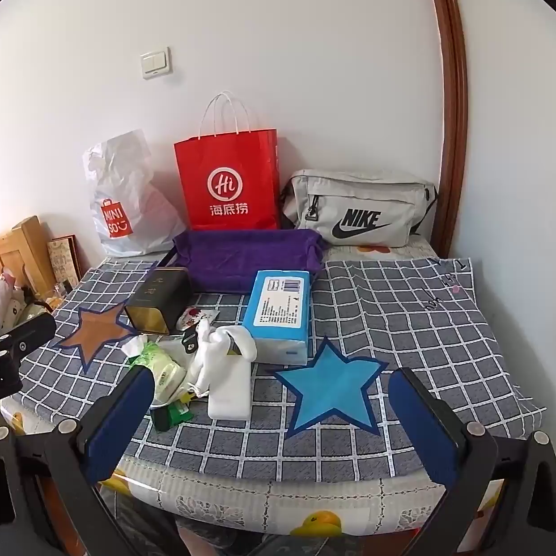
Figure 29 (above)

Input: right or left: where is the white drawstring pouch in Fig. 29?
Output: left
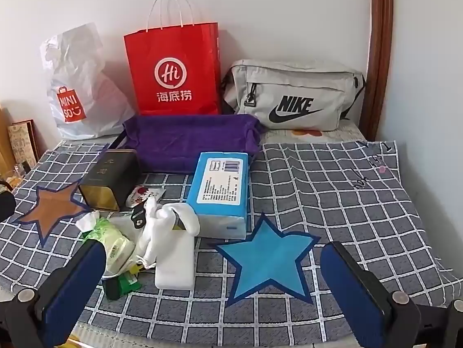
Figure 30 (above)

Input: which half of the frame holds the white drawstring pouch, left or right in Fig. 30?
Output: left
